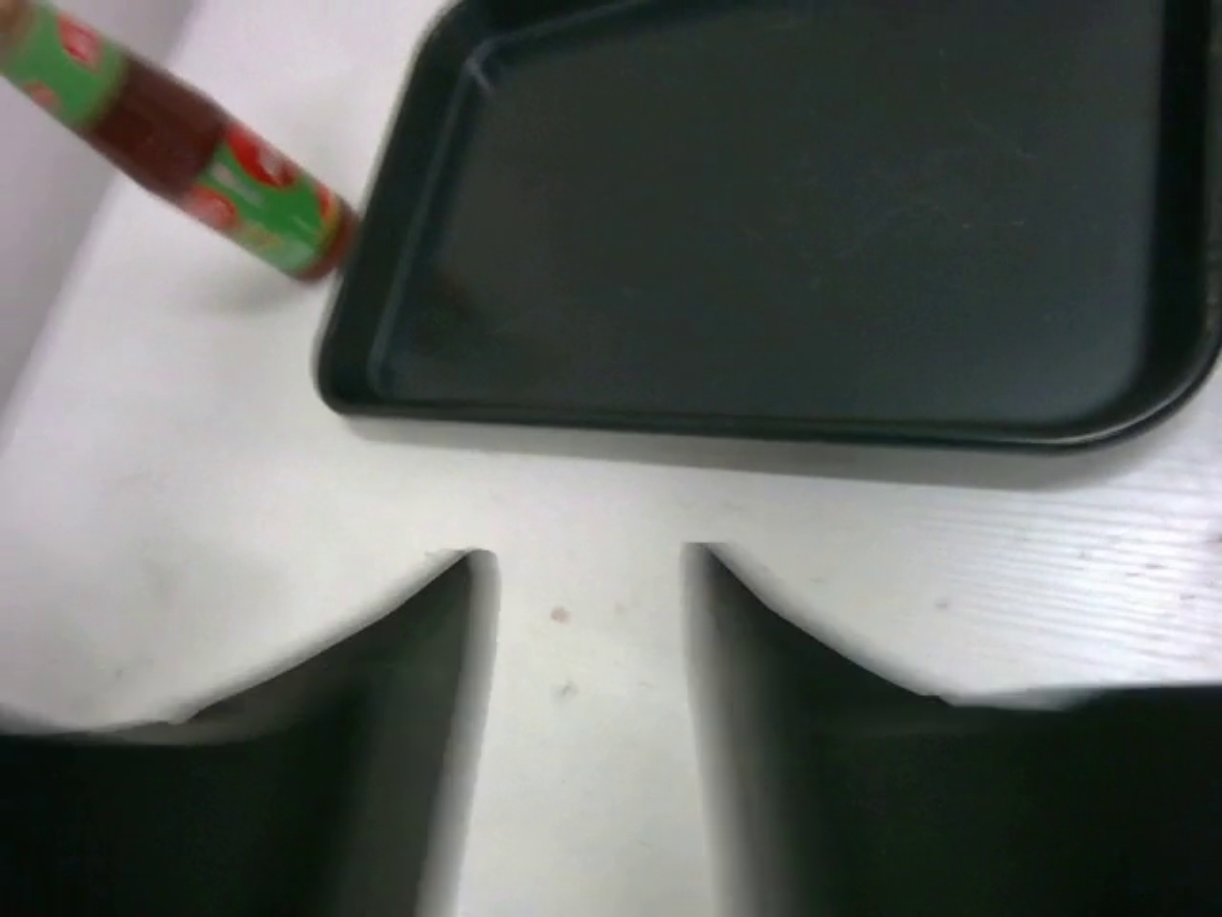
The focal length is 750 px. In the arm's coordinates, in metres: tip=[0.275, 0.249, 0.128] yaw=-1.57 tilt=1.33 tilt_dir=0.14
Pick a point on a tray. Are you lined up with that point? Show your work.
Tray: pixel (884, 220)
Going straight down, the gripper lands at: (766, 646)
Gap right in the picture ≈ 0.058 m
Gap up in the picture ≈ 0.140 m
Picture right, in the arm's axes = (cos(yaw), sin(yaw)) = (cos(-1.57), sin(-1.57)) = (0.001, -1.000)
Picture up, in the arm's axes = (-sin(yaw), cos(yaw)) = (1.000, 0.001)
Move = gap right × picture right + gap up × picture up = 0.058 × (0.001, -1.000) + 0.140 × (1.000, 0.001) = (0.140, -0.058) m
Goal = tip + move = (0.275, 0.249) + (0.140, -0.058) = (0.415, 0.191) m
Length of the move = √(0.140² + (-0.058)²) = 0.152 m
Lined up (within 0.02 m)? 0.152 ≥ 0.02, so no
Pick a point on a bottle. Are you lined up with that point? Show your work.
Bottle: pixel (159, 128)
Going straight down, the gripper lands at: (766, 646)
Gap right in the picture ≈ -0.211 m
Gap up in the picture ≈ 0.223 m
Picture right, in the arm's axes = (cos(yaw), sin(yaw)) = (cos(-1.57), sin(-1.57)) = (0.001, -1.000)
Picture up, in the arm's axes = (-sin(yaw), cos(yaw)) = (1.000, 0.001)
Move = gap right × picture right + gap up × picture up = -0.211 × (0.001, -1.000) + 0.223 × (1.000, 0.001) = (0.223, 0.211) m
Goal = tip + move = (0.275, 0.249) + (0.223, 0.211) = (0.498, 0.460) m
Length of the move = √(0.223² + 0.211²) = 0.307 m
Lined up (within 0.02 m)? 0.307 ≥ 0.02, so no
